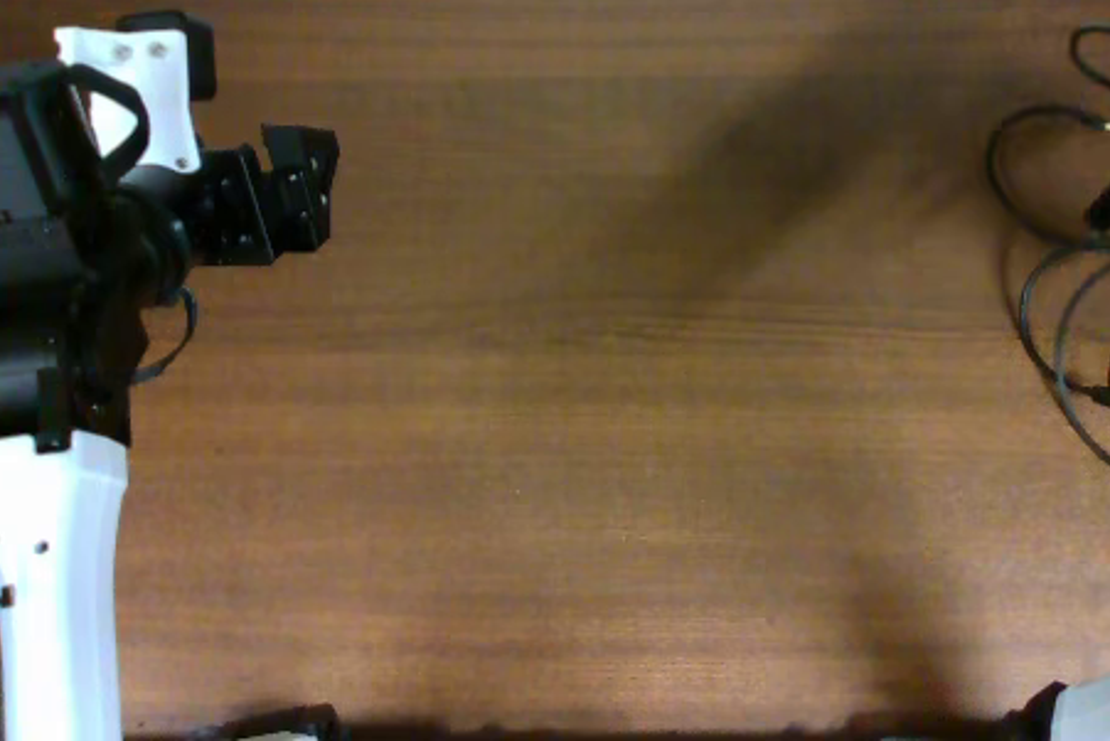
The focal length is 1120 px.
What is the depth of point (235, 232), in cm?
58.5
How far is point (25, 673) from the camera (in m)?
0.398
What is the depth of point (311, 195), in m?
0.592
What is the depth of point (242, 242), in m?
0.587
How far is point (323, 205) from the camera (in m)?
0.619
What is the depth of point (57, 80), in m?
0.471
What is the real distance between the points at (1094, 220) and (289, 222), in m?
0.563
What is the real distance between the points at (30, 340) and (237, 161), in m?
0.163
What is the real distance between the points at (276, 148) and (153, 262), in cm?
9.3
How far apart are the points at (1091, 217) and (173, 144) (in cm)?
61.9
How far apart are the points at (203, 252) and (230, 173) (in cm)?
4.2
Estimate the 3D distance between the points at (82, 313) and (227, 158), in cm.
14.3
